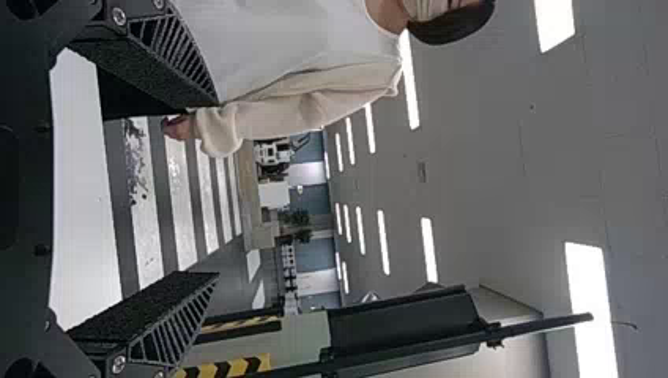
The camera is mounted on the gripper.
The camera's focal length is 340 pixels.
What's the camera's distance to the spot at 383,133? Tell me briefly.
The scene depth at the spot at 383,133 is 19.3 feet.
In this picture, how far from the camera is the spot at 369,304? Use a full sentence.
The range from the camera to the spot at 369,304 is 5.4 feet.
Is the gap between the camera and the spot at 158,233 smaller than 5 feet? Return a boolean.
false
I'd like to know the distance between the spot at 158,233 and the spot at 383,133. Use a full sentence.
Between the spot at 158,233 and the spot at 383,133, the distance is 13.5 feet.
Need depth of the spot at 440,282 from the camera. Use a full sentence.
Along the camera's viewing axis, the spot at 440,282 is 13.5 feet out.
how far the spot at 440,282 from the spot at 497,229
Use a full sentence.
The actual distance between the spot at 440,282 and the spot at 497,229 is close to 5.0 feet.
